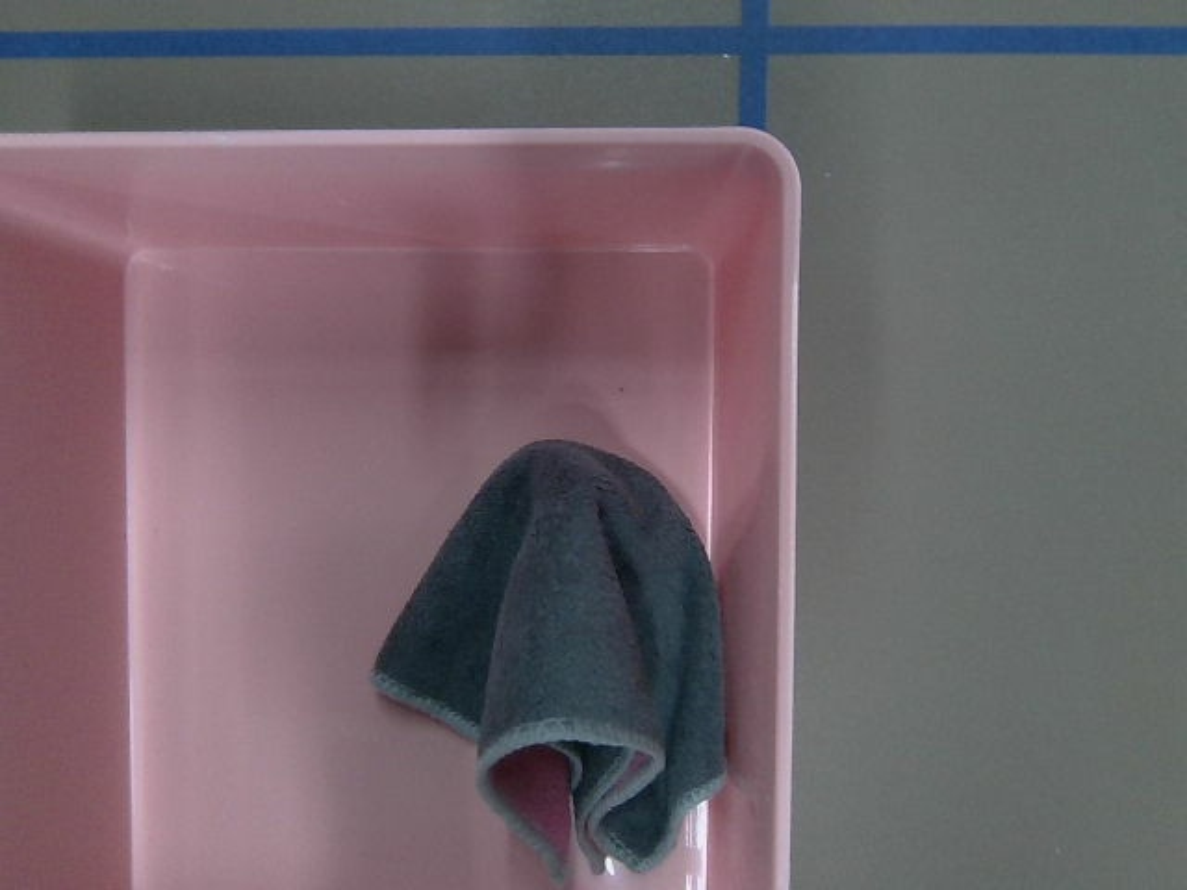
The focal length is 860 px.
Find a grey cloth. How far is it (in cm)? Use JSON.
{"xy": [559, 631], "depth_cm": 25.2}
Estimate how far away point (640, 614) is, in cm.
29.7
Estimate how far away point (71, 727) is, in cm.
29.8
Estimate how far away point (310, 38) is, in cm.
32.4
